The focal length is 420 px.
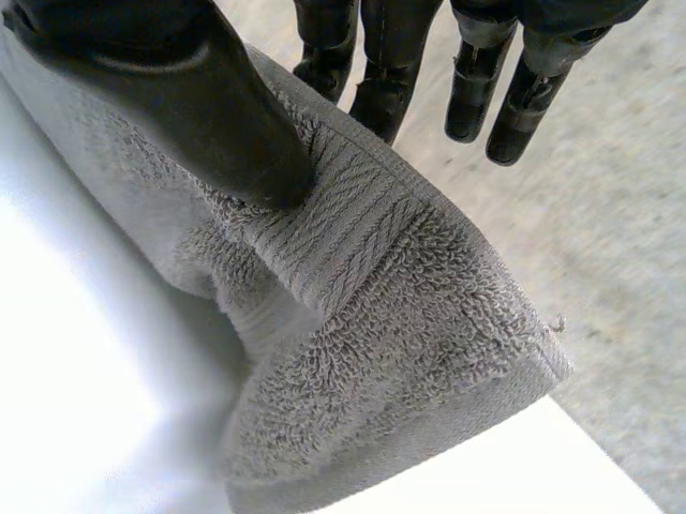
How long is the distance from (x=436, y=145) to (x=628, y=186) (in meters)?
0.265

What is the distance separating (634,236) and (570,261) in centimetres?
7.9

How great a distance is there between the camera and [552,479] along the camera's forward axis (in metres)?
0.452

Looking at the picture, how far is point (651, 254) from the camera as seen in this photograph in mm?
524

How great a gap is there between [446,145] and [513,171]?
0.364 ft

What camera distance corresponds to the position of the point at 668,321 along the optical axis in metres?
0.518

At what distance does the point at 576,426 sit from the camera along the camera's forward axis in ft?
1.863

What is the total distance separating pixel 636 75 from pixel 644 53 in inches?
1.06

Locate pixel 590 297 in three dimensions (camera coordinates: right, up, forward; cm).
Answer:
(33.6, -5.9, 56.1)

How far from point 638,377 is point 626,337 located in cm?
5.2

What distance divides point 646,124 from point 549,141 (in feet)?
0.361

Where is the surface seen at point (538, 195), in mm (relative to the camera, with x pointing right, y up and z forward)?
(279, 81, 588)

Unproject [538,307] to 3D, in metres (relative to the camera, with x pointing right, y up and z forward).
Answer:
(0.281, -0.077, 0.594)

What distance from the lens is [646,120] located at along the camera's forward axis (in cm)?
52.0

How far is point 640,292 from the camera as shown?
20.94 inches

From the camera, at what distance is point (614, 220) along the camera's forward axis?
543 millimetres

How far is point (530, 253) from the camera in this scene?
59.8cm

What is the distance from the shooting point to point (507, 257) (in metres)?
0.616
